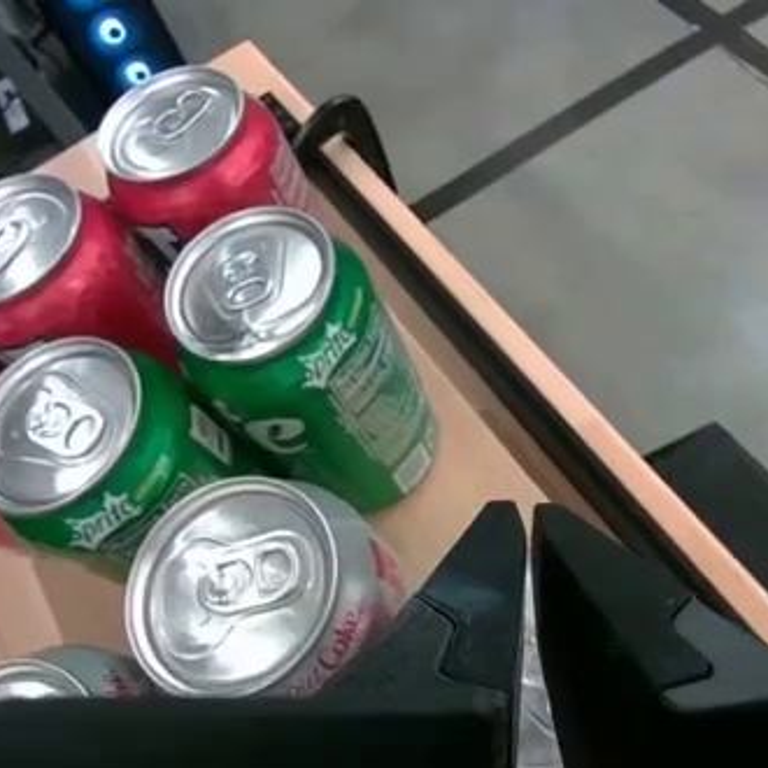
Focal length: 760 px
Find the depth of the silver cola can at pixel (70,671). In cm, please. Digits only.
18.1
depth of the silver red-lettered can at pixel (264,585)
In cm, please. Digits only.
18.0
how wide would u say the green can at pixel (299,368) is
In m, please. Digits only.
0.059
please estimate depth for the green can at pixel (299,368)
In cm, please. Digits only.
21.3
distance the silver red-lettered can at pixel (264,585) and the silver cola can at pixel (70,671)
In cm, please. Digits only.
5.2
